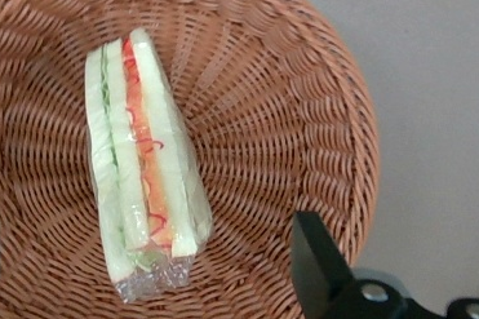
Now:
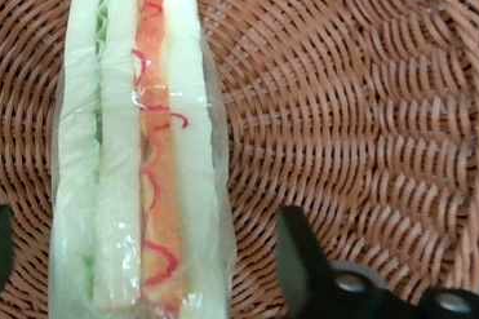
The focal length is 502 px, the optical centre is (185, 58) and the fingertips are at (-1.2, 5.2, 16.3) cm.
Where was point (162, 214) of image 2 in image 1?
[155, 197]
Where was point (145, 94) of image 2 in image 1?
[137, 133]
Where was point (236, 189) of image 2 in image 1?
[215, 178]
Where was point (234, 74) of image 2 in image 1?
[197, 103]
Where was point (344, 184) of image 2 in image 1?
[286, 161]
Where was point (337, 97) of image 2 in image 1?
[269, 106]
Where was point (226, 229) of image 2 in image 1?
[200, 201]
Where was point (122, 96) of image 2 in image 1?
[124, 137]
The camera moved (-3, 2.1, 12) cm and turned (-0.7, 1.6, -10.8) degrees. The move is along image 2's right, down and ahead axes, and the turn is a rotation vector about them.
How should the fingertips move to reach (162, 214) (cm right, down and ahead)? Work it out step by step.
In image 1: (155, 197)
Lens distortion: small
Without the rotation = (155, 197) rotated by (0.7, -1.6, 10.8) degrees = (116, 181)
Disparity in x = 116 - 162 = -46 px
Pixels from centre = 116 - 185 = -69 px
Depth = (focal length · move right - pixels from centre · move ahead) / disparity = (502 · (-3) - (-69) · 12) / (-46) = (-1506 - (-828)) / (-46) = -678 / (-46) = 14.7 cm
Right of the camera = (x - centre x) · depth / focal length = (162 - 185) · 14.7 / 502 = -0.7 cm
Down from the camera = (y - centre y) · depth / focal length = (214 - 58) · 14.7 / 502 = 4.6 cm
Offset = (right, down, depth) - fingertips = (-0.7, 4.6, 14.7) - (-1.2, 5.2, 16.3) = (0.5, -0.6, -1.6) cm
Is that point where the fingertips would close? yes
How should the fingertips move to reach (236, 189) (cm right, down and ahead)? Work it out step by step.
In image 1: (215, 178)
Lens distortion: small
Without the rotation = (215, 178) rotated by (0.7, -1.6, 10.8) degrees = (179, 174)
Disparity in x = 179 - 236 = -57 px
Pixels from centre = 179 - 185 = -6 px
Depth = (focal length · move right - pixels from centre · move ahead) / disparity = (502 · (-3) - (-6) · 12) / (-57) = (-1506 - (-72)) / (-57) = -1434 / (-57) = 25.2 cm
Right of the camera = (x - centre x) · depth / focal length = (236 - 185) · 25.2 / 502 = 2.6 cm
Down from the camera = (y - centre y) · depth / focal length = (189 - 58) · 25.2 / 502 = 6.6 cm
Offset = (right, down, depth) - fingertips = (2.6, 6.6, 25.2) - (-1.2, 5.2, 16.3) = (3.8, 1.4, 8.9) cm
Is that point where the fingertips would close? no
